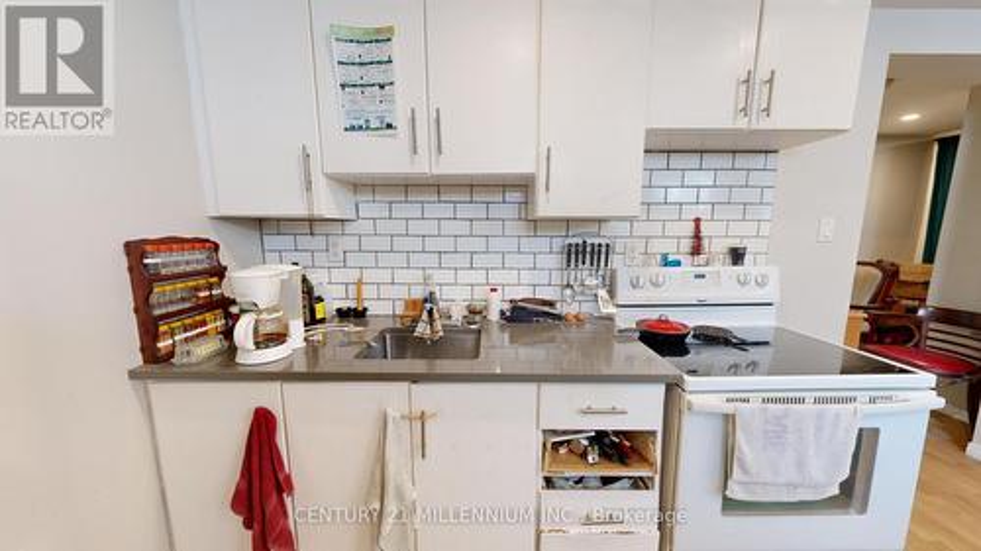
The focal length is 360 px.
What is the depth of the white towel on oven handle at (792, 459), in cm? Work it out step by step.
Edge pixels: (731, 452), (854, 452)
Real span ≈ 35.4 cm
Span in the image = 854 − 731 = 123 px
Distance from the camera = focal length × real span / span in the image = 360 × 35.4 / 123 = 103.6 cm
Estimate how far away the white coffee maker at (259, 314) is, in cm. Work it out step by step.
Edge pixels: (263, 265), (263, 363)
Real span ≈ 32.8 cm
Span in the image = 363 − 265 = 98 px
Distance from the camera = focal length × real span / span in the image = 360 × 32.8 / 98 = 120.5 cm
